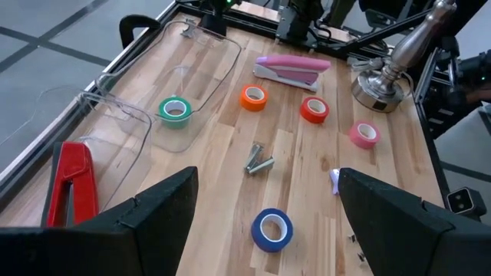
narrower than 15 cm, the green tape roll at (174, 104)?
Yes.
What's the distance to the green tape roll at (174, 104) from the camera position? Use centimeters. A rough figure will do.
Somewhere near 49 cm.
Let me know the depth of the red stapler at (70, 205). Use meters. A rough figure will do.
Approximately 0.33 m.
